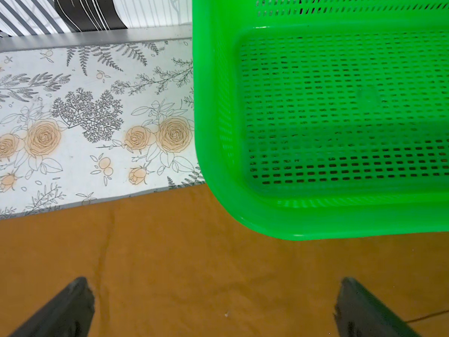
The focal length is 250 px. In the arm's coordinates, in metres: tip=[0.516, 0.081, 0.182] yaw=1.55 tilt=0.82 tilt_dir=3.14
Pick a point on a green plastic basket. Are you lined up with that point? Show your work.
Green plastic basket: at (387, 41)
Where the gripper would land, going straight down: (217, 265)
Gap right in the image ≈ 0.206 m
Gap up in the image ≈ 0.237 m
Image right, in the arm's axes = (cos(yaw), sin(yaw)) = (cos(1.55), sin(1.55)) = (0.021, 1.000)
Image up, in the arm's axes = (-sin(yaw), cos(yaw)) = (-1.000, 0.021)
Move = gap right × image right + gap up × image up = 0.206 × (0.021, 1.000) + 0.237 × (-1.000, 0.021) = (-0.233, 0.211) m
Goal = tip + move = (0.516, 0.081) + (-0.233, 0.211) = (0.283, 0.292) m
Distance to move = √((-0.233)² + 0.211²) = 0.314 m
Lined up (within 0.02 m)? 0.314 ≥ 0.02, so no
